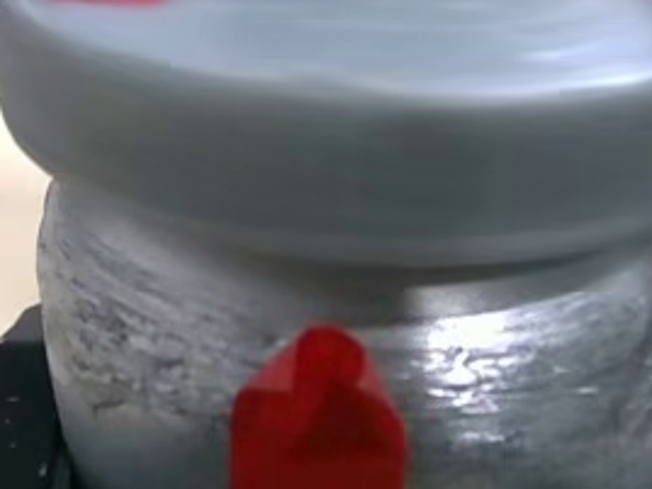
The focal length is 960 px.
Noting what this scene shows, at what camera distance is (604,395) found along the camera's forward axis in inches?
2.36

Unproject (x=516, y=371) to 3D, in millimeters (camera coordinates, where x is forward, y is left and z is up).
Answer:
(57, -11, -7)

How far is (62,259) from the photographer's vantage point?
0.202ft

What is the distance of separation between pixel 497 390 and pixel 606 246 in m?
0.011

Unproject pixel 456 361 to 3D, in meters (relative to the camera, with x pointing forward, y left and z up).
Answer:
(0.056, -0.007, -0.007)

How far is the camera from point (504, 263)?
0.056m

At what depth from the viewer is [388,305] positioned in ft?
0.183

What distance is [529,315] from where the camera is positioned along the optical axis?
0.188 ft

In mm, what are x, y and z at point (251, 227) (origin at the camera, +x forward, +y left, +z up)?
(54, 4, 1)

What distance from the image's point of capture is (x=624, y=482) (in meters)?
0.062

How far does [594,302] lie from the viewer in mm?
59

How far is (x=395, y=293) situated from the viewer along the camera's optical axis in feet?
0.182

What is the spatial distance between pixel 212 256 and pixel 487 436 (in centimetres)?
1.9

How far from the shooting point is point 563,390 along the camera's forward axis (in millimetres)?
59
